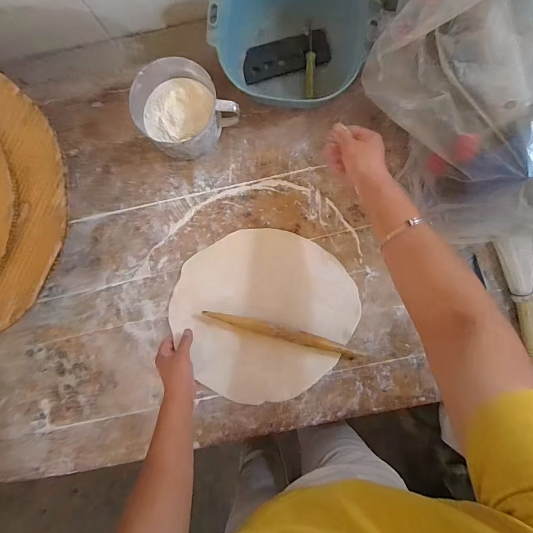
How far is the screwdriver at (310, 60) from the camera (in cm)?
61.1
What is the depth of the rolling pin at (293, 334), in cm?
60.9
